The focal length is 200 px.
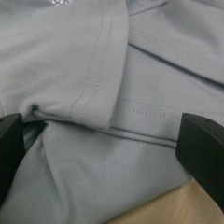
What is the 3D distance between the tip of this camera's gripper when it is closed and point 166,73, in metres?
0.05

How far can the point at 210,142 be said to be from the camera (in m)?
0.08

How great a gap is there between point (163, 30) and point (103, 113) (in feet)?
0.29

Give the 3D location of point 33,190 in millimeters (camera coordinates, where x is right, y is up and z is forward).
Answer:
(-29, -29, 72)

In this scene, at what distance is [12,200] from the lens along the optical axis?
6.8 cm

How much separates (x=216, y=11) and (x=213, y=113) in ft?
0.28

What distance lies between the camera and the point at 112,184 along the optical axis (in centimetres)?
7.9

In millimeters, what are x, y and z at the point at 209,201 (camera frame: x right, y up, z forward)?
(43, -40, 98)

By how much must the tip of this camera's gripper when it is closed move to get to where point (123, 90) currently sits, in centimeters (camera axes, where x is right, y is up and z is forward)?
(1.4, 1.8, -1.1)

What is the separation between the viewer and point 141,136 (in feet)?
0.30

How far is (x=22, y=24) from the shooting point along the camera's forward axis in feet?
0.41

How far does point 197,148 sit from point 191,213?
0.110 ft

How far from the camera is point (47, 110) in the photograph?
0.278 ft

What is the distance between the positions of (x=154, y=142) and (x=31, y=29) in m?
0.10

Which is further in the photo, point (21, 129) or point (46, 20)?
point (46, 20)

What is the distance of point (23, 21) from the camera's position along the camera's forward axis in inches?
5.05

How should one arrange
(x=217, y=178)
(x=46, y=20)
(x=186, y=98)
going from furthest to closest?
1. (x=46, y=20)
2. (x=186, y=98)
3. (x=217, y=178)

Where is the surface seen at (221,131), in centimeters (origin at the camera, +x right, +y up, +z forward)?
(3.8, -0.7, 7.8)

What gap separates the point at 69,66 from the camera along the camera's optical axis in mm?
99

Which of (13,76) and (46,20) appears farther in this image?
(46,20)

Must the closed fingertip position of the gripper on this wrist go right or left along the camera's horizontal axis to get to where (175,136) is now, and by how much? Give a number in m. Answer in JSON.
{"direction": "right", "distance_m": 0.036}

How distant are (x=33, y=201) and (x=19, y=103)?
4.3 cm

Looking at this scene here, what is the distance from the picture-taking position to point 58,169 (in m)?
0.08

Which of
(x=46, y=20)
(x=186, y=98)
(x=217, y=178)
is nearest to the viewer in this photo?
(x=217, y=178)

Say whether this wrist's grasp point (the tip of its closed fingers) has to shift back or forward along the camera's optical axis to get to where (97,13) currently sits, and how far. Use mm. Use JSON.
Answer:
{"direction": "forward", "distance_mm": 21}
